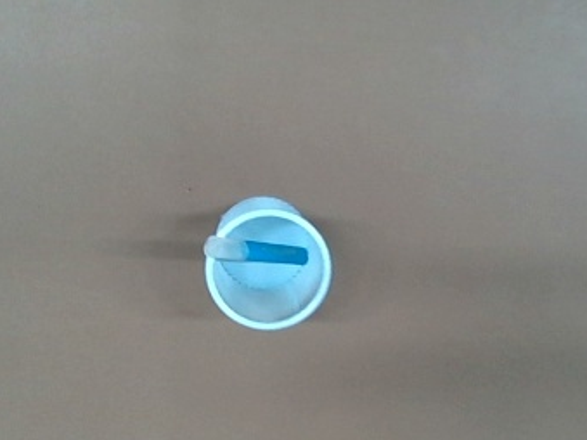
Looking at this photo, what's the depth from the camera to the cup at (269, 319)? Approx. 507 mm
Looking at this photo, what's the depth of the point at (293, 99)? Approx. 561 mm
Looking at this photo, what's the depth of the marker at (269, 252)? Approx. 565 mm
